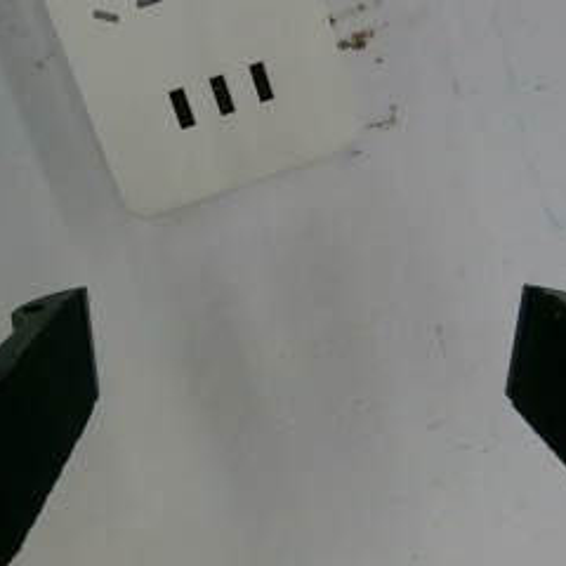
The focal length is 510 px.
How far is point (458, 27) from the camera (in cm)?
20.8
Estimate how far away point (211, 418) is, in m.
0.209
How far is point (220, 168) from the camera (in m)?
0.169
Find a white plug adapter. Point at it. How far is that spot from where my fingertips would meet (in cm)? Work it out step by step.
Where the fingertips would meet: at (287, 312), depth ≈ 11.2 cm
White plug adapter: at (211, 79), depth ≈ 16.6 cm
Ahead = object depth − fingertip depth = 16.6 − 11.2 = 5.4 cm
Right of the fingertips ≈ -2.0 cm
Down from the fingertips ≈ -7.2 cm
Total distance = √(ahead² + right² + down²) = √(5.4² + (-2.0)² + (-7.2)²) = 9.2 cm
